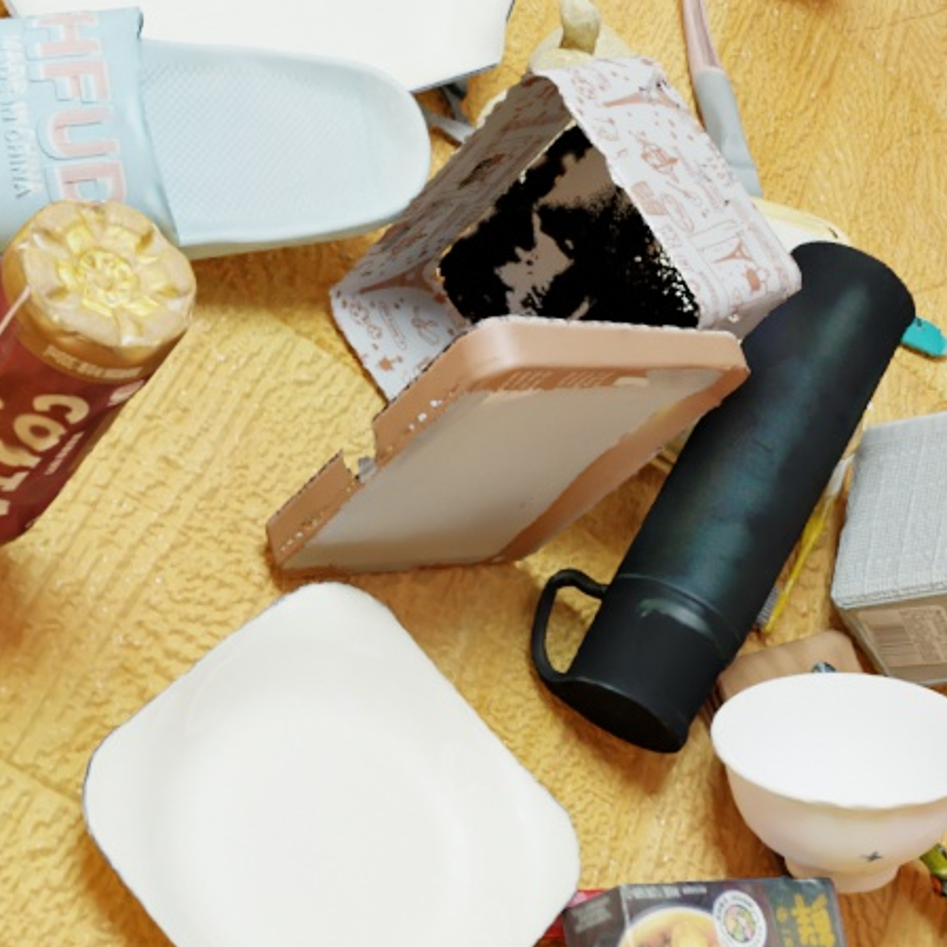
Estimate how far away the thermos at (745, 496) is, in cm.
86.9
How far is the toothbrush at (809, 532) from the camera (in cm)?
99.6
